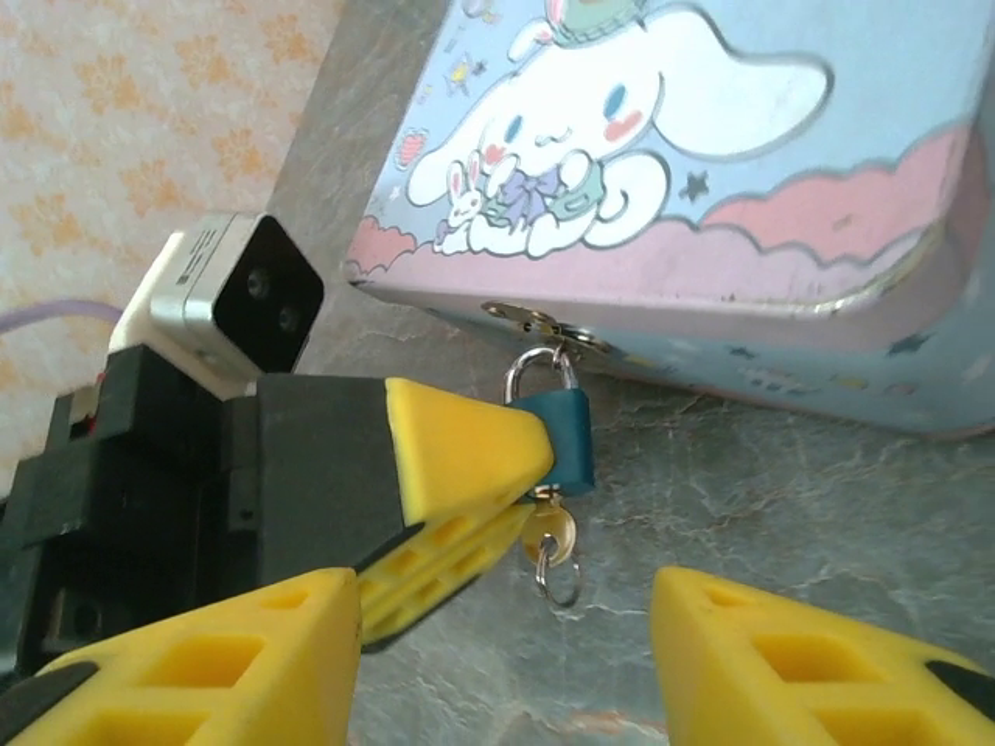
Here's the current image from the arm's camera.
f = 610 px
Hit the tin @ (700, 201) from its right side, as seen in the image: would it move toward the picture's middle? Yes
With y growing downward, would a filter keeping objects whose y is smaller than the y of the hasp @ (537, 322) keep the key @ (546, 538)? No
